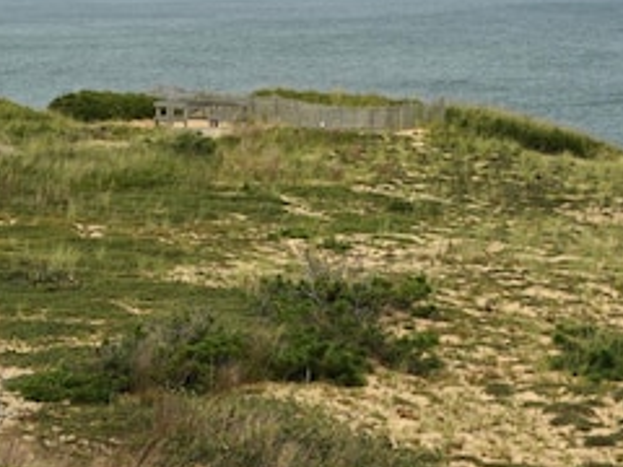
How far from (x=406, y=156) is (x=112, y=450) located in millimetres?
18034

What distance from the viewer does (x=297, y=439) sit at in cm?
988

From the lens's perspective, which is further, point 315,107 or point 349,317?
point 315,107

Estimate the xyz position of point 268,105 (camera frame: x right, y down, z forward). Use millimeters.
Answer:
(-1009, -3037, 31564)

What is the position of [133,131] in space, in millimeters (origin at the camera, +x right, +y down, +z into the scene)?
(-4055, -2345, 30604)

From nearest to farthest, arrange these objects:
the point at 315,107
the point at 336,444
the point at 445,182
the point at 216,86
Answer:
the point at 336,444 → the point at 445,182 → the point at 315,107 → the point at 216,86

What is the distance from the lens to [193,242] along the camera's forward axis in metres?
18.6

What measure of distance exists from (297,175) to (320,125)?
18.7ft

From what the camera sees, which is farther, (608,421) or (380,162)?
(380,162)

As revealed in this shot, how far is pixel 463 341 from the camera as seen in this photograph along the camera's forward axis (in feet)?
44.9

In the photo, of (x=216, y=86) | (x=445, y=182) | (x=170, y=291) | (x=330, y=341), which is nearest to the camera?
(x=330, y=341)

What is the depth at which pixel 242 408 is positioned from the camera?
1070cm

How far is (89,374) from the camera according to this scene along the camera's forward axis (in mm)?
11097

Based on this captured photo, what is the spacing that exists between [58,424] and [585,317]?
6861mm

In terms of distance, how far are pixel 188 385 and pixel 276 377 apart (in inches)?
38.4

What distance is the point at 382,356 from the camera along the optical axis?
12698 mm

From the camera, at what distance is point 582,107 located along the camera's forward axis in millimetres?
60679

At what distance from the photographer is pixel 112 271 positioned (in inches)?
646

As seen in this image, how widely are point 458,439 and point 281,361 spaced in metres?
2.17

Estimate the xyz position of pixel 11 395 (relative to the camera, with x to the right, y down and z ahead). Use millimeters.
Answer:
(-2396, 1294, 10852)

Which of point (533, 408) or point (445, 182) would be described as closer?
point (533, 408)

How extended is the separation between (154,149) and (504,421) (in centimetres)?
1629

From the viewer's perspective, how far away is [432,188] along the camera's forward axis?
2419 cm
